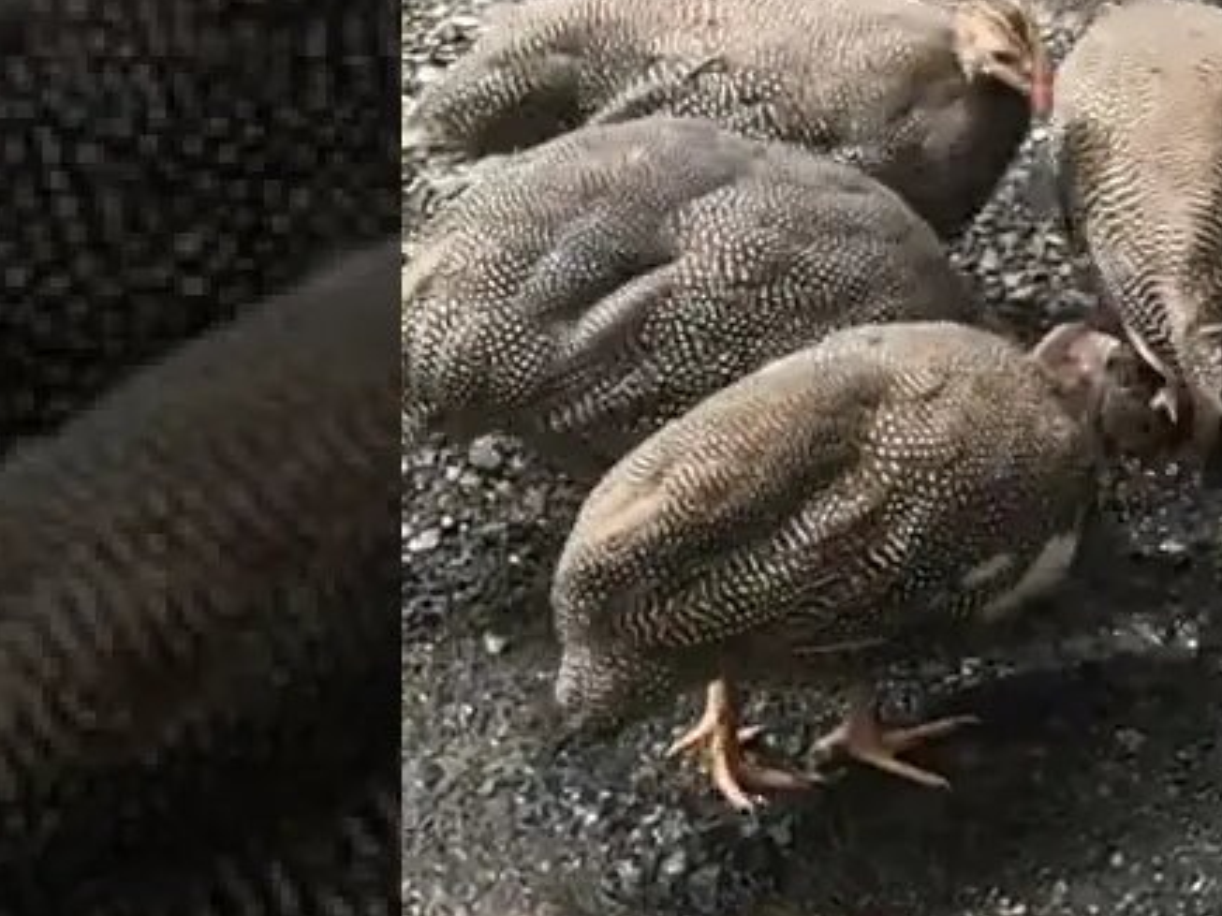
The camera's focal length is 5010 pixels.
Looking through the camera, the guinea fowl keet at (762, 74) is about 2.62 m away.
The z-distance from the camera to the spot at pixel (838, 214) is 2.59 m.
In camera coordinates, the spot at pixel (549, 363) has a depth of 2.52 m.
